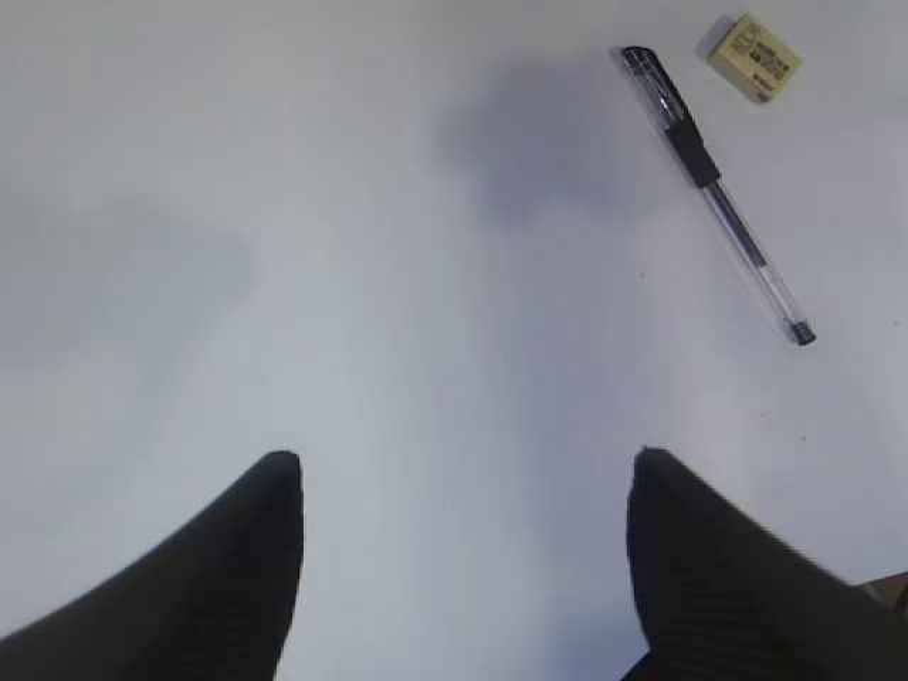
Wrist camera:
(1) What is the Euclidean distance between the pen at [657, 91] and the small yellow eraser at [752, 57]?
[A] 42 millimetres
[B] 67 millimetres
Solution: A
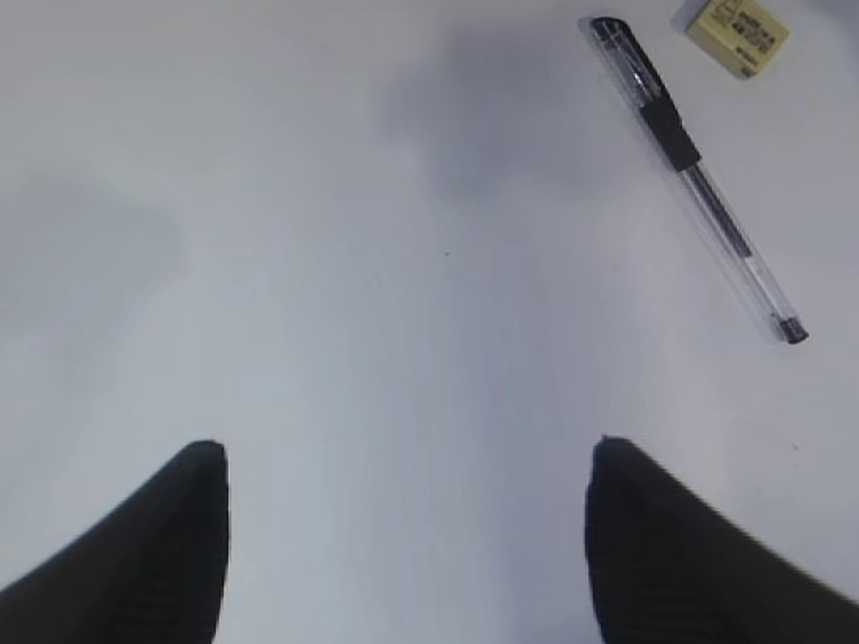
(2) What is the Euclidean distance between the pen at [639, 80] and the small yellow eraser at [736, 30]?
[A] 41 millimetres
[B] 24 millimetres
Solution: A
